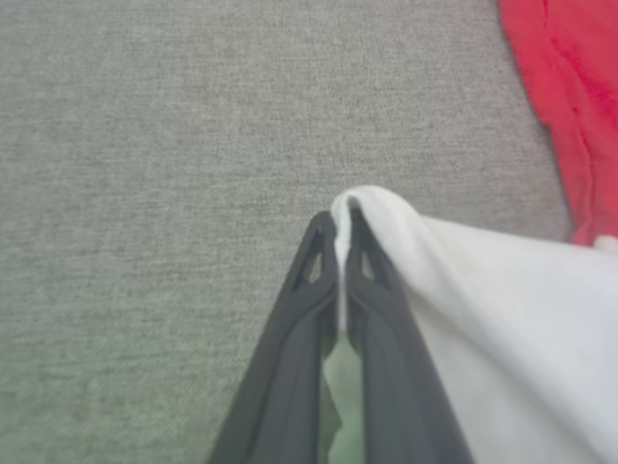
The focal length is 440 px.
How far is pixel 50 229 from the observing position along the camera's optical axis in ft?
0.395

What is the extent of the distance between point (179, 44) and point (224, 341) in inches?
4.39

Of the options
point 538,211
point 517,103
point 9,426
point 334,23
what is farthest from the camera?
point 334,23

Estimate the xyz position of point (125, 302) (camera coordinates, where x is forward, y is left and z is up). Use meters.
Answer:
(0.110, 0.043, -0.016)

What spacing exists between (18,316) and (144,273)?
29 millimetres

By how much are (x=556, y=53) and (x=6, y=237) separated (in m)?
0.188

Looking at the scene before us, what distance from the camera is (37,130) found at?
0.451 feet

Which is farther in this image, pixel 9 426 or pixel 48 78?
pixel 48 78

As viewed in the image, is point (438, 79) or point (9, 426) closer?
point (9, 426)

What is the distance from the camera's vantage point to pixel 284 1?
6.86 inches

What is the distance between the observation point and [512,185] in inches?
4.89

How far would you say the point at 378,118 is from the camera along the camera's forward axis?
0.138m

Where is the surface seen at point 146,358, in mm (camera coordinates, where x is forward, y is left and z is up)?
(104, 36, -28)

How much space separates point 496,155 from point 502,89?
0.032 m

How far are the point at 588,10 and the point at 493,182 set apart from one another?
0.369ft

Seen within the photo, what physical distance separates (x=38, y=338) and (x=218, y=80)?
91 mm

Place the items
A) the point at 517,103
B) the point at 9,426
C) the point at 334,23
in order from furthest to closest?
the point at 334,23, the point at 517,103, the point at 9,426

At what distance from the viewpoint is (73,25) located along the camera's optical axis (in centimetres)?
16.6

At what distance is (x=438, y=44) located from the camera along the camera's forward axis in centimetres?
15.8

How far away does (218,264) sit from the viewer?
11.4 centimetres

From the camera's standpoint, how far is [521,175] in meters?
0.126

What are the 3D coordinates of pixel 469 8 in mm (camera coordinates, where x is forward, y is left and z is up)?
(171, -68, 96)
